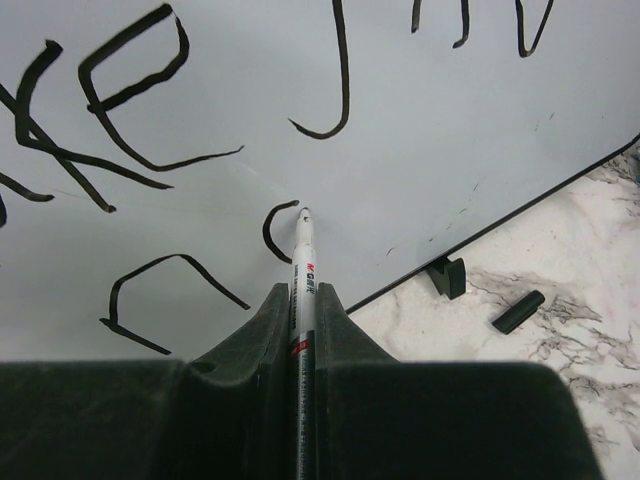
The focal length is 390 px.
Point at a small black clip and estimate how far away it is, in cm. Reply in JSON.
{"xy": [447, 274], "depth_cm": 25.6}
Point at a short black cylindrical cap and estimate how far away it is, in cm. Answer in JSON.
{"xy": [512, 319], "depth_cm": 28.0}
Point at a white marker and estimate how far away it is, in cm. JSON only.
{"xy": [303, 289], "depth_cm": 14.0}
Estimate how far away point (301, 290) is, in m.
0.140
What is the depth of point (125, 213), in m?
0.148
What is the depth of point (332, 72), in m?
0.147
